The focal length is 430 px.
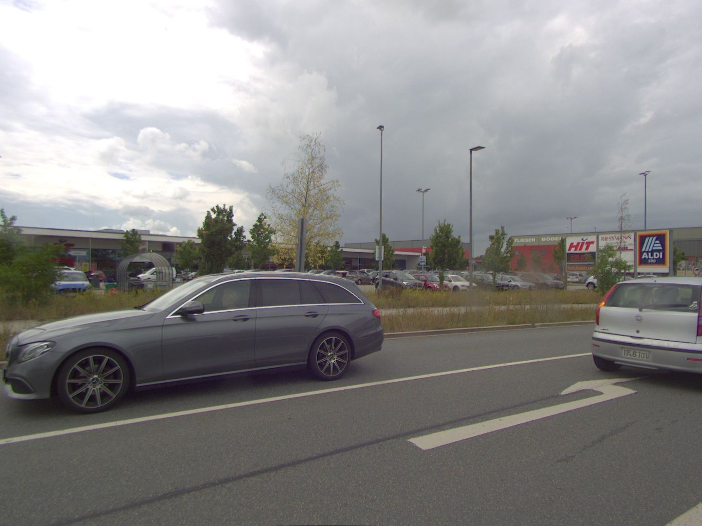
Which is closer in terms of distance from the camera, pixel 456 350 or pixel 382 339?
pixel 382 339

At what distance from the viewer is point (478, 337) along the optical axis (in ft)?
34.3

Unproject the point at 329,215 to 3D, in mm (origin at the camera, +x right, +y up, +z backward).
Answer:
(-929, 1914, -18158)

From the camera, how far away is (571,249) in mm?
36826

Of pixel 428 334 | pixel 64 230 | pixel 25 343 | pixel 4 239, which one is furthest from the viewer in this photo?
pixel 64 230

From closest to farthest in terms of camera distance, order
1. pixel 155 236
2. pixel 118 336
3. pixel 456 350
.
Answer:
1. pixel 118 336
2. pixel 456 350
3. pixel 155 236

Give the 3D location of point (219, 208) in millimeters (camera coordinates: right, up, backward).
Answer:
(-6878, 2715, -22204)

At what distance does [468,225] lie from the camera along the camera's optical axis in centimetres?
2074

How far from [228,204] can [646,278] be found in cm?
4604

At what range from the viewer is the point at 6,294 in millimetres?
12137

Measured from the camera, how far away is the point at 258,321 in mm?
5437

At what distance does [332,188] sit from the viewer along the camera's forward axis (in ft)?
59.3

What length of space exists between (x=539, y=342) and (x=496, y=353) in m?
2.10

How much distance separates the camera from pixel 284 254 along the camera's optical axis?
17412 mm

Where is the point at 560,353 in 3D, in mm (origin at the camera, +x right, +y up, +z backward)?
(3869, -1630, -8251)

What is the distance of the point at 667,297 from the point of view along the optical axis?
24.0 ft

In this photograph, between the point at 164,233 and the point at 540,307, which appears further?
the point at 164,233

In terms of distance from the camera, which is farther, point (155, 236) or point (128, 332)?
point (155, 236)

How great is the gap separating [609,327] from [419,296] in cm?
1396

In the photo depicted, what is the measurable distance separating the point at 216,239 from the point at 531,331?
49.8 ft

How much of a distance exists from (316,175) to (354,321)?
11.8m

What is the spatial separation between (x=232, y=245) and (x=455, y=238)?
15.4 metres

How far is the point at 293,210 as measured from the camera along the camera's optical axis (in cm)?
1847
